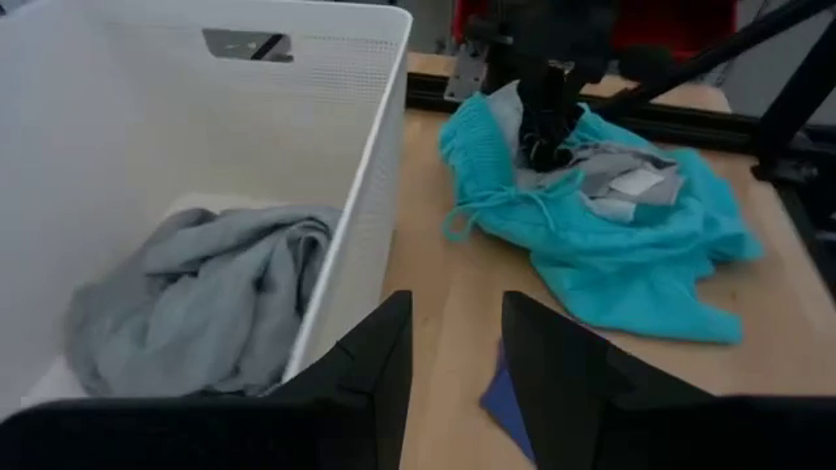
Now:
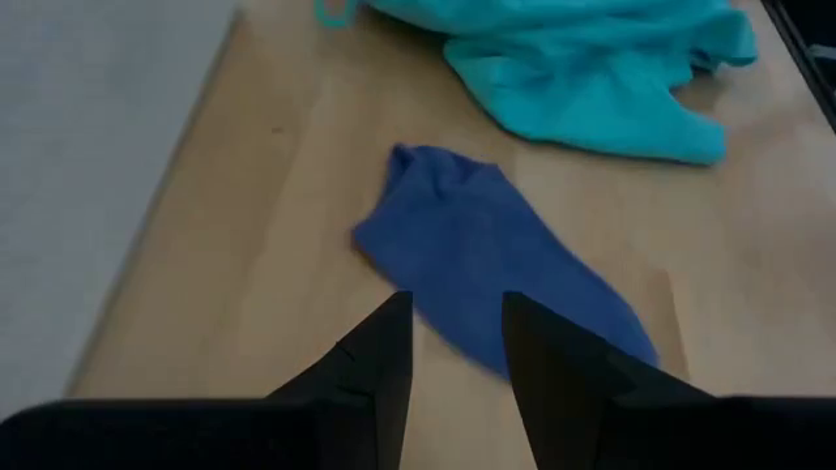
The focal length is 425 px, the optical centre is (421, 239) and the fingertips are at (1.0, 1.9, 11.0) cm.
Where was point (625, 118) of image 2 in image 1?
[657, 312]
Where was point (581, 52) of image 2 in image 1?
[626, 267]
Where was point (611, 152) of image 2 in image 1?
[650, 334]
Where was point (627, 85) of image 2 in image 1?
[659, 289]
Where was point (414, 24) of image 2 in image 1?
[511, 241]
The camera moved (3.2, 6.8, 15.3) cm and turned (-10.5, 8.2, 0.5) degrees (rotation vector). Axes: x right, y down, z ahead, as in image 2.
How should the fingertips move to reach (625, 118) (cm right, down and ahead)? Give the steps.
In image 1: (657, 312)
Lens distortion: small
Without the rotation = (657, 312) rotated by (10.5, -8.2, -0.5) degrees = (580, 230)
Disparity in y = 230 − 118 = 112 px
Pixels from centre = 230 − 239 = -9 px
Depth = (focal length × move down − pixels from centre × move ahead) ÷ disparity = (425 × 6.8 − (-9) × 15.3) ÷ 112 = (2890 − (-137.7)) ÷ 112 = 3027.7 ÷ 112 = 27.0 cm
Right of the camera = (x − centre x) × depth ÷ focal length = (625 − 421) × 27.0 ÷ 425 = 13.0 cm
Down from the camera = (y − centre y) × depth ÷ focal length = (118 − 239) × 27.0 ÷ 425 = -7.7 cm
From the fingertips = (right, down, depth) − fingertips = (13.0, -7.7, 27.0) − (1.0, 1.9, 11.0) = (12.0, -9.6, 16.0) cm
Between the fingers? no
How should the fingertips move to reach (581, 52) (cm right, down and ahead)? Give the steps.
In image 1: (626, 267)
Lens distortion: small
Without the rotation = (626, 267) rotated by (10.5, -8.2, -0.5) degrees = (556, 188)
Disparity in y = 188 − 52 = 136 px
Pixels from centre = 188 − 239 = -51 px
Depth = (focal length × move down − pixels from centre × move ahead) ÷ disparity = (425 × 6.8 − (-51) × 15.3) ÷ 136 = (2890 − (-780.3)) ÷ 136 = 3670.3 ÷ 136 = 27.0 cm
Right of the camera ≈ 10.3 cm
Down from the camera ≈ -12.0 cm
From the fingertips = (right, down, depth) − fingertips = (10.3, -12.0, 27.0) − (1.0, 1.9, 11.0) = (9.3, -13.9, 16.0) cm
Between the fingers? no
